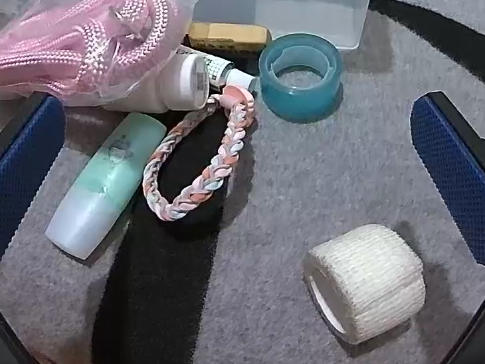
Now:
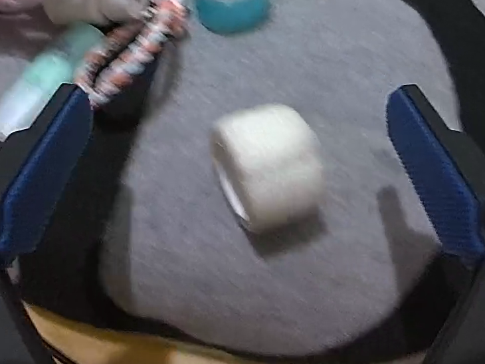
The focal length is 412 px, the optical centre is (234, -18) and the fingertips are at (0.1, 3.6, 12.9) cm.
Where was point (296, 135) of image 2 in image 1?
[400, 263]
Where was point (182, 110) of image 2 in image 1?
[260, 214]
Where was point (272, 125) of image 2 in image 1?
[377, 255]
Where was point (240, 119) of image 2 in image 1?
[341, 247]
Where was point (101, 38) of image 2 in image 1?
[164, 134]
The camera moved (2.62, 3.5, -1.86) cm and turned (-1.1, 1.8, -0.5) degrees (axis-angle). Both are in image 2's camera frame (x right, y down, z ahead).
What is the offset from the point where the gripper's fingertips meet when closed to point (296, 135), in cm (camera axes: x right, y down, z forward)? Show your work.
In image 1: (400, 263)
Lens distortion: too large to triangulate
Estimated depth ≈ 11.1 cm
Right of the camera ≈ 1.8 cm
Down from the camera ≈ 4.4 cm
Offset = (right, down, depth) − fingertips = (1.8, 4.4, 11.1) − (0.1, 3.6, 12.9) = (1.7, 0.8, -1.8) cm
If I closed now, would that point be between the fingertips? yes
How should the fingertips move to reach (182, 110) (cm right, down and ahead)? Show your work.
In image 1: (260, 214)
Lens distortion: too large to triangulate
Estimated depth ≈ 16.4 cm
Right of the camera ≈ -2.2 cm
Down from the camera ≈ 5.3 cm
Offset = (right, down, depth) − fingertips = (-2.2, 5.3, 16.4) − (0.1, 3.6, 12.9) = (-2.3, 1.7, 3.5) cm
If I closed now, would that point be between the fingertips? no
